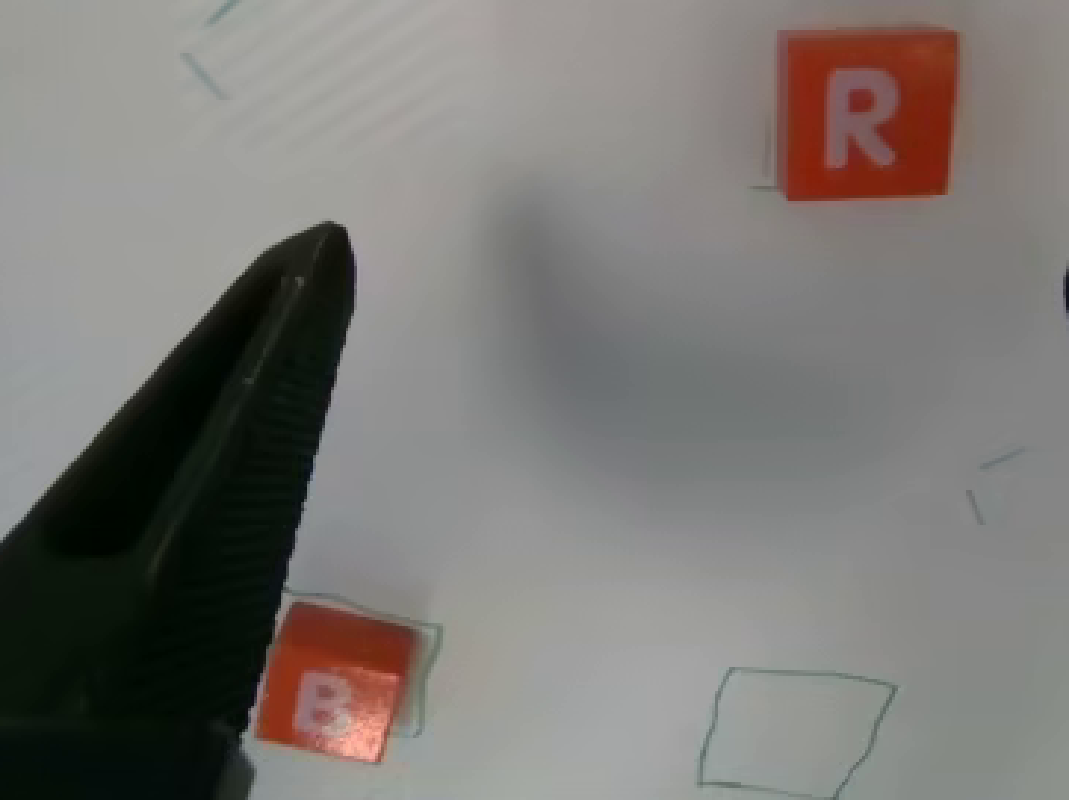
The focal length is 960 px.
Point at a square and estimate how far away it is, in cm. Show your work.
Pixel: (795, 727)
Edge pixels: (713, 721), (874, 742)
Span in the image = √((874 - 713)² + (742 - 721)²) = 162 px
Physical span ≈ 4.2 cm
Depth = focal length × physical span / span in the image = 960 × 4.2 / 162 = 24.9 cm
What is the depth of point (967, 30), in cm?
17.8
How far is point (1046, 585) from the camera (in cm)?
22.4
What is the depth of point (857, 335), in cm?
20.0
